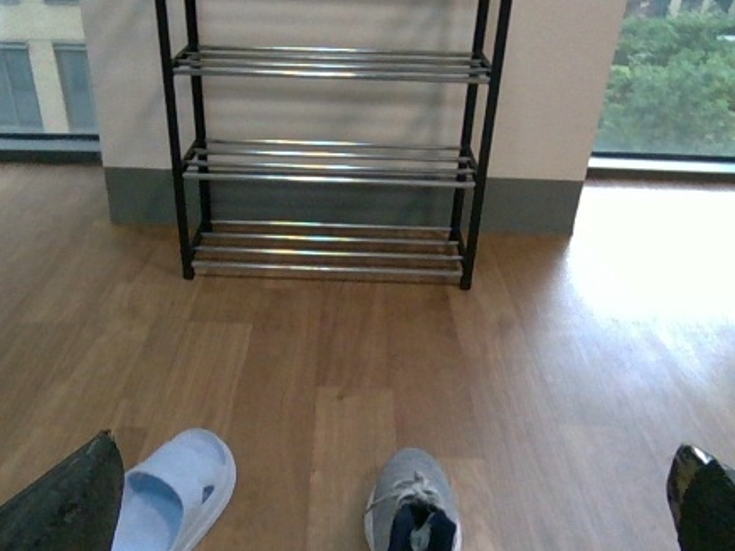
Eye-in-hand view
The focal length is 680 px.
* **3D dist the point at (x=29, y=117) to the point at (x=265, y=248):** 88.2cm
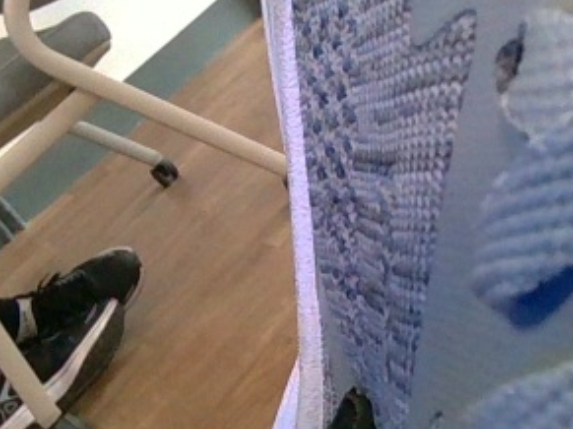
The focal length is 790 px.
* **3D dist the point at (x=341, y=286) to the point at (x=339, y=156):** 1.5cm
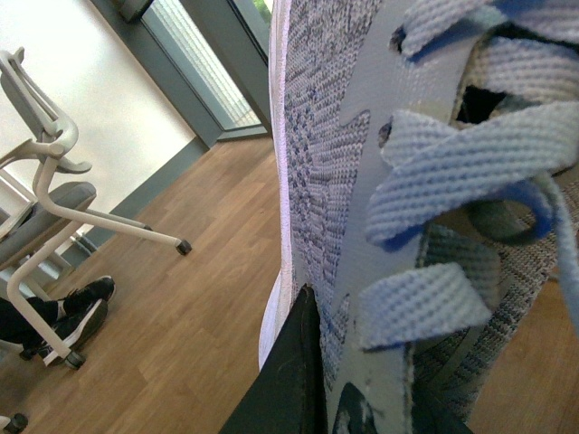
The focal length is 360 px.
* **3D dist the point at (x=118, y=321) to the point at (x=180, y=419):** 59.6cm
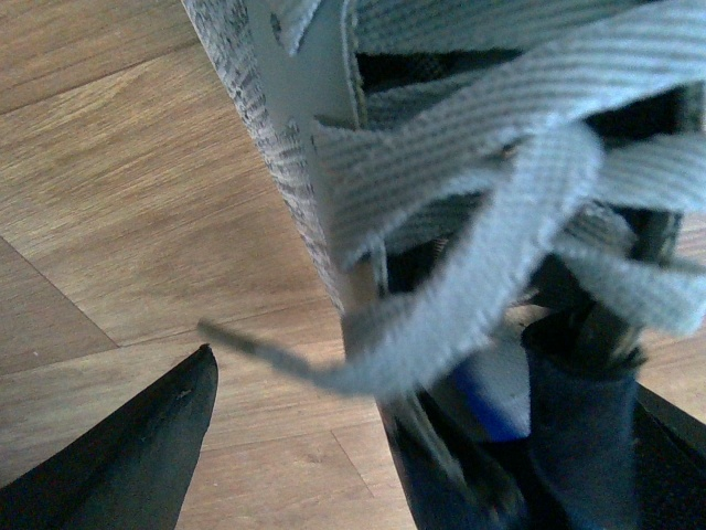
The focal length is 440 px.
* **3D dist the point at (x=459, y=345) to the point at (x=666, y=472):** 5.5cm
